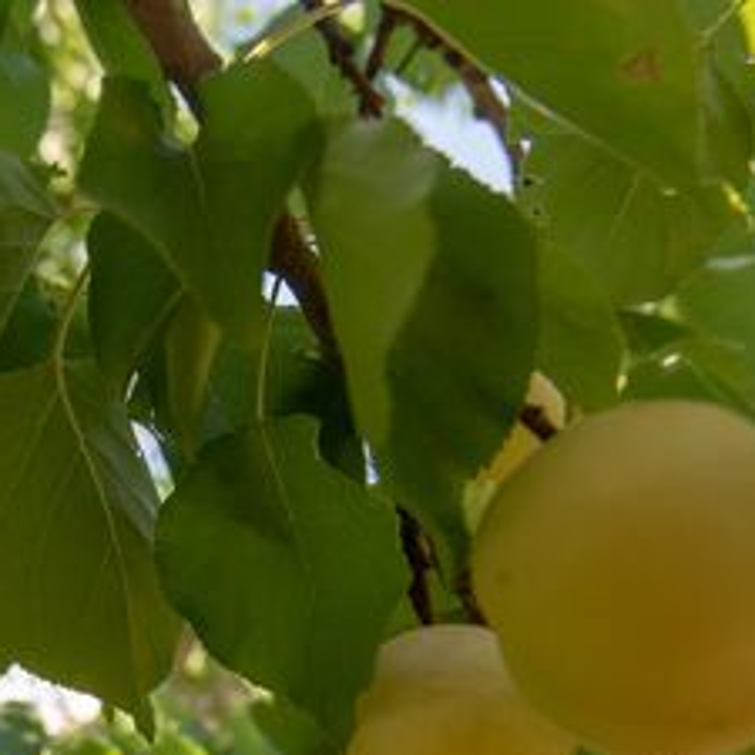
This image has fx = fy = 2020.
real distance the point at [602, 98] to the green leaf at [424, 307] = 4.1 centimeters
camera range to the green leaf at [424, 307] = 32.3 centimeters
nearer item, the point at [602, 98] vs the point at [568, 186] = the point at [602, 98]
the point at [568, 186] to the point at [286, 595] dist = 14.7 centimeters
